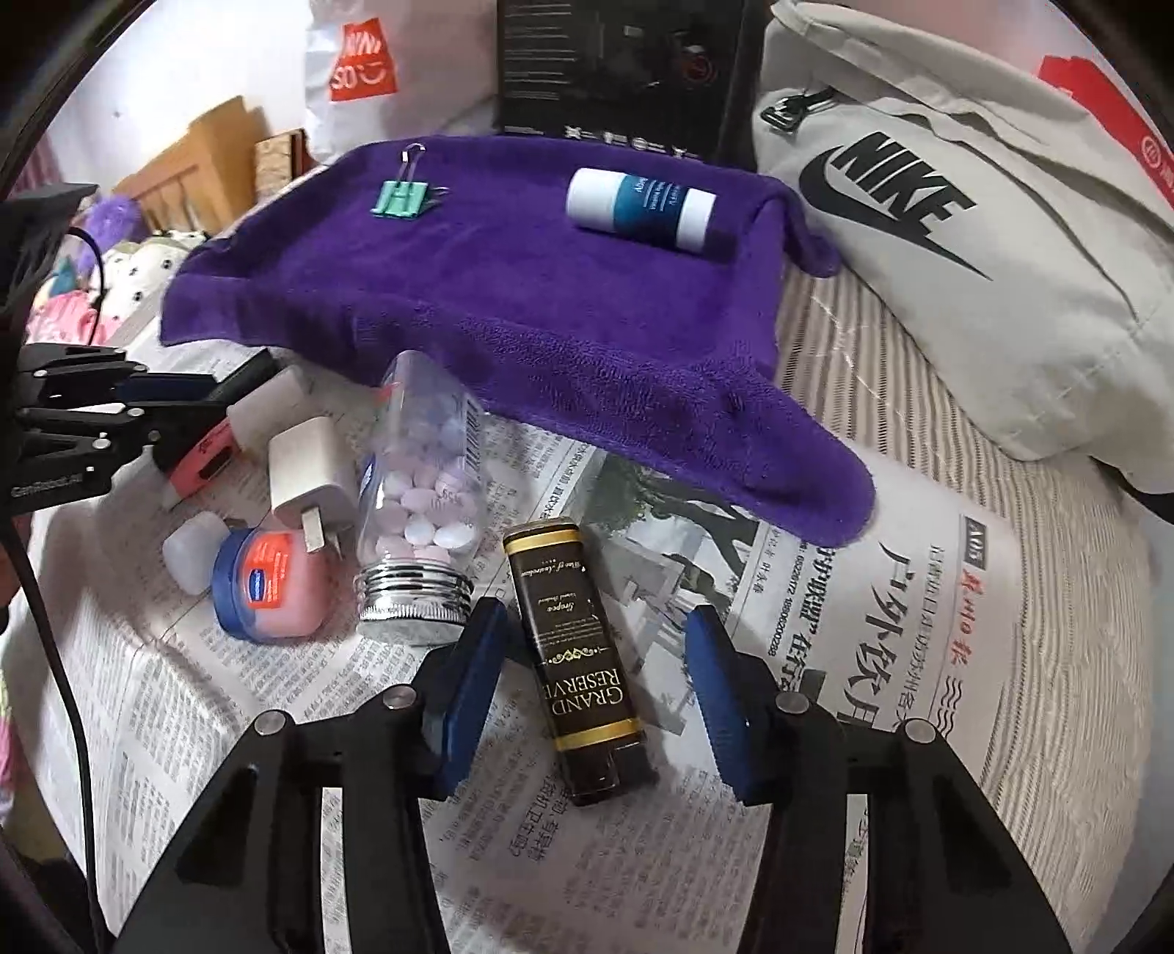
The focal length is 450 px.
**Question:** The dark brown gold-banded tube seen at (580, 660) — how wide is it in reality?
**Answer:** The width of the dark brown gold-banded tube seen at (580, 660) is 0.9in.

